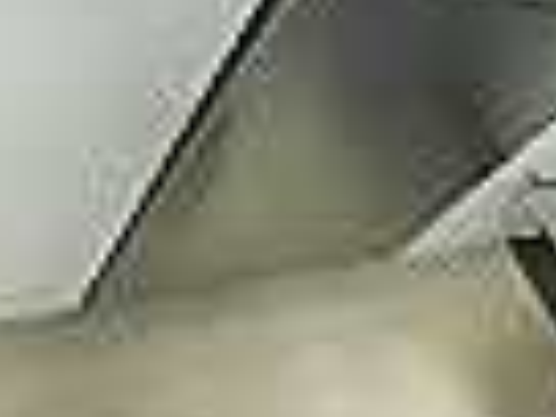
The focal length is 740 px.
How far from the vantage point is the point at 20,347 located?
106.3cm

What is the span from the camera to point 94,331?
1.130 meters

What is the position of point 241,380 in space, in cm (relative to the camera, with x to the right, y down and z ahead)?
(-5.8, 27.7, 120.3)

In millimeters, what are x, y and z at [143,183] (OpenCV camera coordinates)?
(-149, -27, 831)

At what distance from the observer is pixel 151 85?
674 millimetres

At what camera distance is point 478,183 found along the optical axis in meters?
1.217

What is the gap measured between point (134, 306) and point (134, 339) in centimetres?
5.7

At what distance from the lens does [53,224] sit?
2.732ft

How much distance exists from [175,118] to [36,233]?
0.736ft

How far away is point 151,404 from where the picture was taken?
3.627 feet

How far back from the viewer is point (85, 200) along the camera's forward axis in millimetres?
816

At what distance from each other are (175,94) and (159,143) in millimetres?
86

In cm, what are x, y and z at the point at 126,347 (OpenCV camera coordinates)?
(-22.8, 21.1, 113.9)

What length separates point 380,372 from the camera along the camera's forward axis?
4.438ft

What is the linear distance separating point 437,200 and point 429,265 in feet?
1.280

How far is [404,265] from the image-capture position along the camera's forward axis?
5.048 ft
